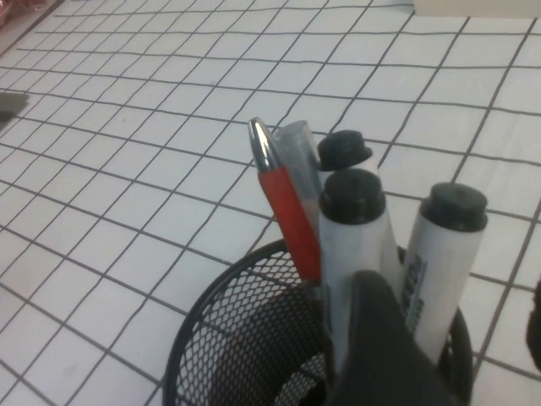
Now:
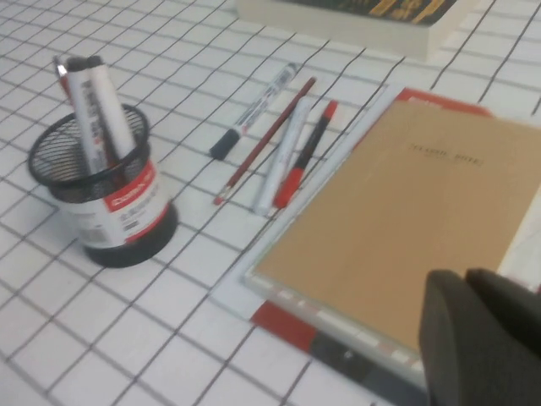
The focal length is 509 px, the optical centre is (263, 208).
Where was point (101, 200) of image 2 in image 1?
out of view
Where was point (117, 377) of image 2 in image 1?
out of view
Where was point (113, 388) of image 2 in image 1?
out of view
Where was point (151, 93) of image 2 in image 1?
hidden
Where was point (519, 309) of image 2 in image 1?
on the gripper
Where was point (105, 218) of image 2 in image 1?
out of view
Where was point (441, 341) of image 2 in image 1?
on the gripper
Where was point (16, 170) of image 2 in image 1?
[133, 329]
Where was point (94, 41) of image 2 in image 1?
[202, 86]
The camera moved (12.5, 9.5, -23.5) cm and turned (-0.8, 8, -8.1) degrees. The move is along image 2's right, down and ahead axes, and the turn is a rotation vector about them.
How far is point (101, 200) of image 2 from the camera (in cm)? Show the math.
In image 1: out of view, so can't triangulate
Estimated depth ≈ 36.9 cm
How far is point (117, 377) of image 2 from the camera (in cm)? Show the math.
In image 1: out of view, so can't triangulate
Estimated depth ≈ 35.1 cm
